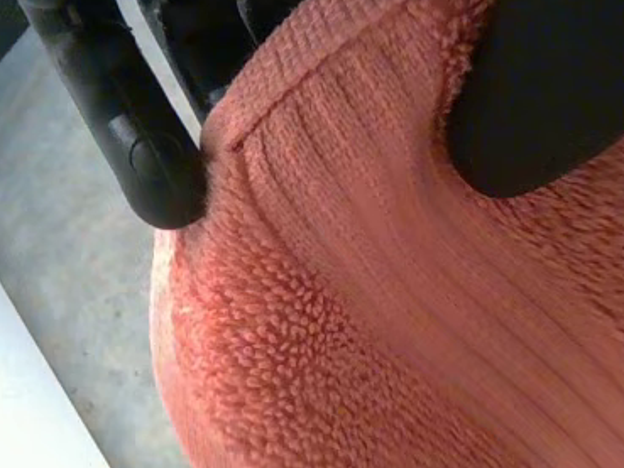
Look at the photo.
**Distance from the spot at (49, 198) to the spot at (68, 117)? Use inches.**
About 6.0 in, straight-line.

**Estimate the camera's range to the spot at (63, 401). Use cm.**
83.1 cm or so.

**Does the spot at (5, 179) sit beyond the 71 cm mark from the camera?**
yes

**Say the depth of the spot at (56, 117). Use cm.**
112.3 cm.

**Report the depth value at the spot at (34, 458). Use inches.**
Close to 27.7 in.

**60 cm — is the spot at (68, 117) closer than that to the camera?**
no

